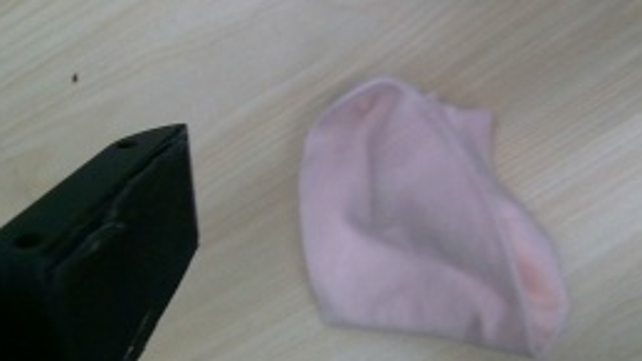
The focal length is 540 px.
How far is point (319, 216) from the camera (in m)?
0.214
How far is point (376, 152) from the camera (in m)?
0.199
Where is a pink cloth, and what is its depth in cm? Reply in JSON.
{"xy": [423, 221], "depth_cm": 19.1}
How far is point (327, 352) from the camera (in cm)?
21.4
